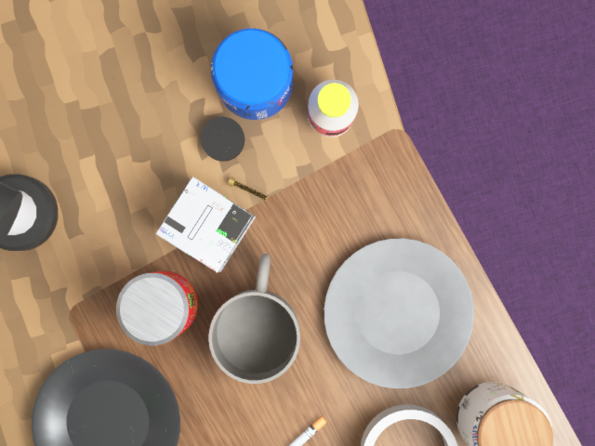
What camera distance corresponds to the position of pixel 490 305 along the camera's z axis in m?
1.357

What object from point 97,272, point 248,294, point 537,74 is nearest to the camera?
point 248,294

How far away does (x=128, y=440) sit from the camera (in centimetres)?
135.1

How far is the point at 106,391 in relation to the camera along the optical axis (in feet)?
4.434

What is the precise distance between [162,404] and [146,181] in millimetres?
221

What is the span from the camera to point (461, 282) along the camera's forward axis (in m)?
1.342

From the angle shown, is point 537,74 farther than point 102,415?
Yes

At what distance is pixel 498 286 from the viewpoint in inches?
85.05

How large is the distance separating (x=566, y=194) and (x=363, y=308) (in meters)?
0.896

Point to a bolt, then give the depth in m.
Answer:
(249, 190), 1.353 m

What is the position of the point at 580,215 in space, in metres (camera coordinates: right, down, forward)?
(0.448, -0.013, 2.162)

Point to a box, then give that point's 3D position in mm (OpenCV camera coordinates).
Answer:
(205, 225), at (-86, 2, 1284)

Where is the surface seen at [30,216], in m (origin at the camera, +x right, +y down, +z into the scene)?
(-0.254, -0.006, 1.295)

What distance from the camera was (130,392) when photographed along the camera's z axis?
4.434 ft

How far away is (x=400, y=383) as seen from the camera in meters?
1.340

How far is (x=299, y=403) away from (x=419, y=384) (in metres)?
0.121

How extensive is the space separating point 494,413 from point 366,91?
35.4 cm

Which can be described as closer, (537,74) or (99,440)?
(99,440)

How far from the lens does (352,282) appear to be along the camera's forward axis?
1347mm
